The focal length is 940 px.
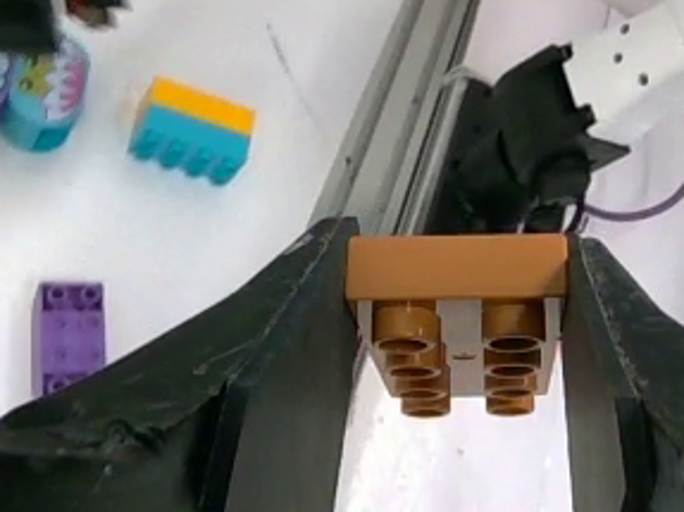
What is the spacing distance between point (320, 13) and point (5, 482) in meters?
0.676

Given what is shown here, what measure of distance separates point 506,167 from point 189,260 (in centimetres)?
21.2

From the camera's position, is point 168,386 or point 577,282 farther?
point 577,282

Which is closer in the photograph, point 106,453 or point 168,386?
point 106,453

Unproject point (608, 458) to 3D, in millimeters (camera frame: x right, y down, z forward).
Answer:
(25, 19, 86)

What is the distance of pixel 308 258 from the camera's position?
130mm

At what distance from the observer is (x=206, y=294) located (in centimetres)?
56.9

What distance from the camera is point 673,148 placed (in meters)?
0.832

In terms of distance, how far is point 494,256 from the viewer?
0.133 metres

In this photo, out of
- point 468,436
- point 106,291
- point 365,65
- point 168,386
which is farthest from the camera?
point 365,65

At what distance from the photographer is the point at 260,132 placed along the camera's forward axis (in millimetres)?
630

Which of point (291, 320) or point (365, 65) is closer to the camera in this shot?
point (291, 320)

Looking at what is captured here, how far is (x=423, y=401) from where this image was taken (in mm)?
172

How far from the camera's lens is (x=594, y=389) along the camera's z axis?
0.325 feet

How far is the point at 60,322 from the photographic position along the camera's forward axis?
50.5 cm

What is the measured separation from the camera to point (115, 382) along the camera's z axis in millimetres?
90

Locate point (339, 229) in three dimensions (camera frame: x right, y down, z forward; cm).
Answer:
(0.0, -0.4, 14.6)

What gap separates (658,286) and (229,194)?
36.7 centimetres

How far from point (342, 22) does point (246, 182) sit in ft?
0.556

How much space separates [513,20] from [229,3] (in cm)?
26.2

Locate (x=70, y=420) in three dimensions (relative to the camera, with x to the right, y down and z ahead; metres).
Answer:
(-0.020, 0.012, 0.077)

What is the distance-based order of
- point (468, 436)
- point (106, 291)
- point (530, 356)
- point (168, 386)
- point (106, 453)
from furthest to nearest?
1. point (468, 436)
2. point (106, 291)
3. point (530, 356)
4. point (168, 386)
5. point (106, 453)

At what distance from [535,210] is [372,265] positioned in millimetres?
527
